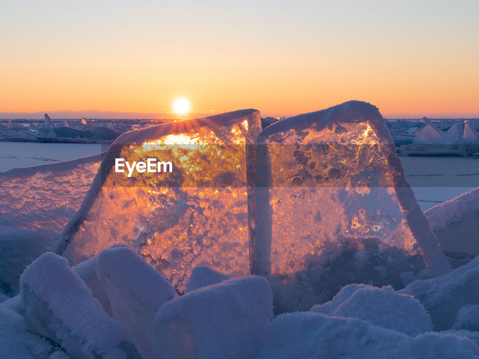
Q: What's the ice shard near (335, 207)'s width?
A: It's about 70 cm across.
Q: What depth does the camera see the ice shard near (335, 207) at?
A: It's about 238 cm away.
